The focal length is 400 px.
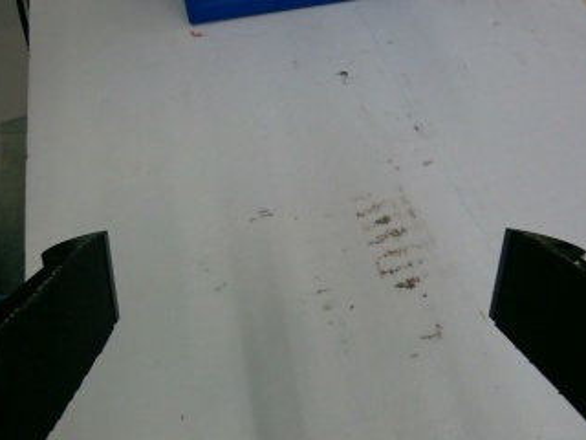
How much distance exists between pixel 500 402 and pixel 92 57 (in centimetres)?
38.9

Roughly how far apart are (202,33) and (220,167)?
5.59 inches

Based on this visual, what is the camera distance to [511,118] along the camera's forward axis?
323mm

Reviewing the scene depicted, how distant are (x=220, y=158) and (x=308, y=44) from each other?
5.39 inches

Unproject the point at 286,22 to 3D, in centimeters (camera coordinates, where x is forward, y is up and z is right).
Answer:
(35.6, 17.7, -0.6)

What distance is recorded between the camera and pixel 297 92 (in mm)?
322

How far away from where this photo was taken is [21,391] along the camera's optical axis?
0.061 meters

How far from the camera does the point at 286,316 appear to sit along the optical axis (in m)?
0.245

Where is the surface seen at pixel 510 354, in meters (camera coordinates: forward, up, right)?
(0.245, -0.080, 0.127)

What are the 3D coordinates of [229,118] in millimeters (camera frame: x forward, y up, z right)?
(307, 79, -50)

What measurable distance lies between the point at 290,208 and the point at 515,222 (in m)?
0.154

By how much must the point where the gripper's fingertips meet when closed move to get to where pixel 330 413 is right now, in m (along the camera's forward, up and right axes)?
(0.112, -0.102, 0.021)

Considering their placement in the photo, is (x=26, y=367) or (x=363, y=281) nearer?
(x=26, y=367)

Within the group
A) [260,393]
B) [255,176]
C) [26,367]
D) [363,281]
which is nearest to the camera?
[26,367]

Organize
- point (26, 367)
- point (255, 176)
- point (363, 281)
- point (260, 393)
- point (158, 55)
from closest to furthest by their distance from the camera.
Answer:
point (26, 367)
point (260, 393)
point (363, 281)
point (255, 176)
point (158, 55)

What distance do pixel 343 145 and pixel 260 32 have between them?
137 millimetres

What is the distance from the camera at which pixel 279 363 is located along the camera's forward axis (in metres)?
0.233

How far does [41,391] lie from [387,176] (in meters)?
0.260

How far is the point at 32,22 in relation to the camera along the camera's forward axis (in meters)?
0.342

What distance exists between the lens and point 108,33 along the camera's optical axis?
340mm

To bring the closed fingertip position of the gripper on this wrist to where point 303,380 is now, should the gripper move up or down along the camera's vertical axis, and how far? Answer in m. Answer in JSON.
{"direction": "down", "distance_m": 0.086}

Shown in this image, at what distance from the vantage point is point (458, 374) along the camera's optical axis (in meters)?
0.238

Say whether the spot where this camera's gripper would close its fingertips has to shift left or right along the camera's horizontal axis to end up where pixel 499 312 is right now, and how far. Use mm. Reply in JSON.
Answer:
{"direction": "right", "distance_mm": 49}

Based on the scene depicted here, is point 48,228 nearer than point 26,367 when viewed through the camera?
No

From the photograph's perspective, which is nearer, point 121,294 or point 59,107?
point 121,294

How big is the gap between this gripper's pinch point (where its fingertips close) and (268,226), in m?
0.158

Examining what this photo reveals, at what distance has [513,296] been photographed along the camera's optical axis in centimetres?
9.2
